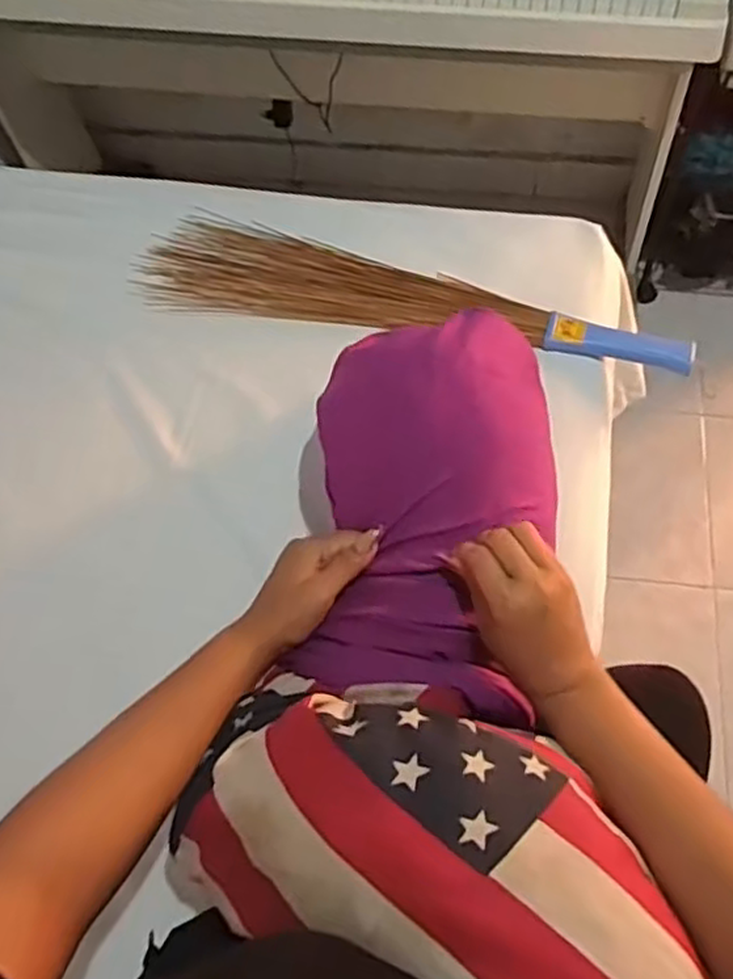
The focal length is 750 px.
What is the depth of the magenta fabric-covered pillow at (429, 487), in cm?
59.3
